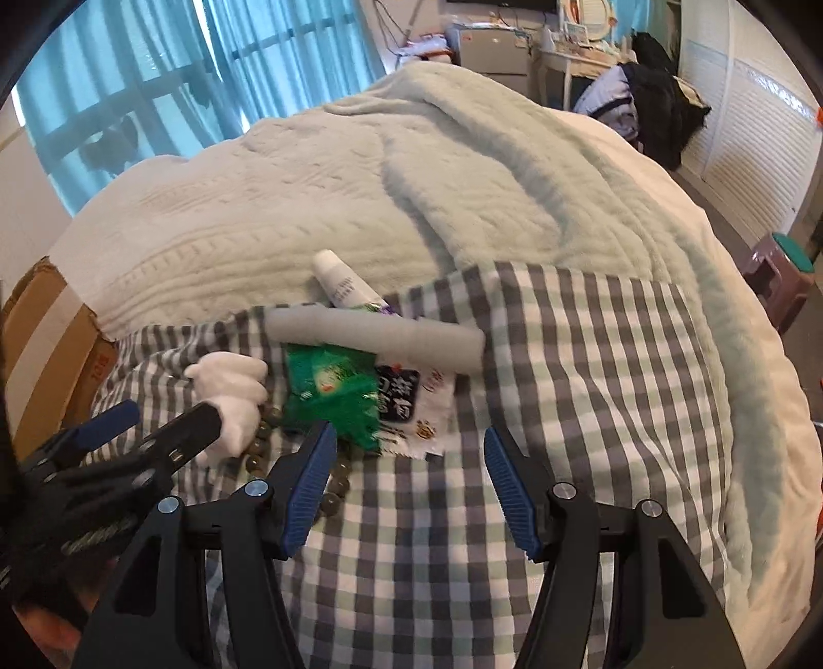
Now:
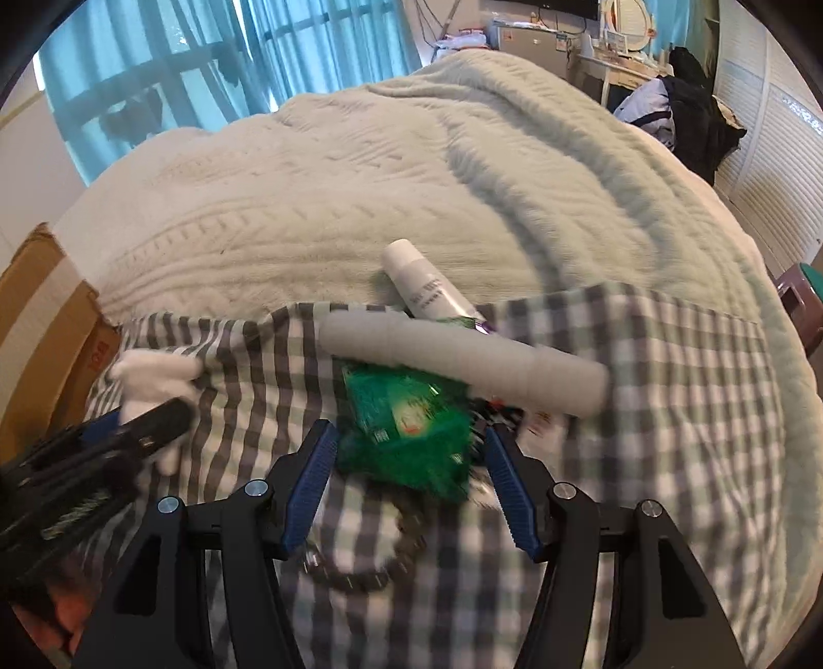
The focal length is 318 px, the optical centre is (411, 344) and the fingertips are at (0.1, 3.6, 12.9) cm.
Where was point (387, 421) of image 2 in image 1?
[310, 384]
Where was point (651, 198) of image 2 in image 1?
[558, 184]
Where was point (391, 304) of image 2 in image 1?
[319, 300]
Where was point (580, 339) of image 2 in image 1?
[461, 311]
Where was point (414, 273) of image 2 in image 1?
[334, 275]
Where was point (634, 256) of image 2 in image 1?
[536, 238]
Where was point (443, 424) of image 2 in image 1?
[353, 385]
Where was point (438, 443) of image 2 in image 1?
[350, 400]
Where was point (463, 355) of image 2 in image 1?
[364, 332]
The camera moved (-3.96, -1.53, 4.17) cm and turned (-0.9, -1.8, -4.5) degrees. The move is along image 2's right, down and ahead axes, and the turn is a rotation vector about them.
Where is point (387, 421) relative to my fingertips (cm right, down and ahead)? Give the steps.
Same point in image 1: (310, 384)
Lens distortion: small
Corrected for the turn = (310, 384) rotated by (0.9, 1.8, 4.5) degrees = (318, 371)
Disparity in x = 318 − 387 = -69 px
Pixels from centre = 318 − 411 = -93 px
Depth = (focal length × move right − pixels from centre × move ahead) ÷ disparity = (318 × (-3.96) − (-93) × 4.17) ÷ (-69) = (-1259.28 − (-387.81)) ÷ (-69) = -871.47 ÷ (-69) = 12.6 cm
Right of the camera = (x − centre x) × depth ÷ focal length = (387 − 411) × 12.6 ÷ 318 = -1.0 cm
Down from the camera = (y − centre y) × depth ÷ focal length = (421 − 344) × 12.6 ÷ 318 = 3.1 cm
From the fingertips = (right, down, depth) − fingertips = (-1.0, 3.1, 12.6) − (0.1, 3.6, 12.9) = (-1.1, -0.5, -0.3) cm
Would the fingertips close on that exact spot? yes
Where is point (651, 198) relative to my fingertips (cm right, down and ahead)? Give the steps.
Same point in image 1: (558, 184)
Lens distortion: too large to triangulate
Depth ≈ 16.1 cm
Right of the camera ≈ 17.3 cm
Down from the camera ≈ -10.5 cm
From the fingertips = (right, down, depth) − fingertips = (17.3, -10.5, 16.1) − (0.1, 3.6, 12.9) = (17.2, -14.1, 3.2) cm
Would the fingertips close on that exact spot? no
